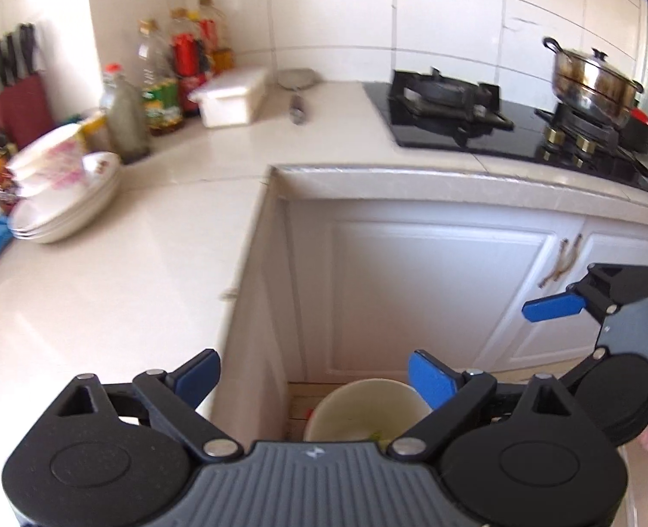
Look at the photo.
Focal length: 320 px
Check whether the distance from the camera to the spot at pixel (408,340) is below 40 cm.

No

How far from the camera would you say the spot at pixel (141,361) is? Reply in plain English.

Looks like 19.5 cm.

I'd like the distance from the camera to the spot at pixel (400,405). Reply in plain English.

It's 57.8 cm away.

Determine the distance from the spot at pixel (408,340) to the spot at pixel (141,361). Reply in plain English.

I'd say 67.7 cm.

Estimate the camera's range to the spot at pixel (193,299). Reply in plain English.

23.8 cm or so.

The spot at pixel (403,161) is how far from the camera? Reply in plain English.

I'd say 40.8 cm.

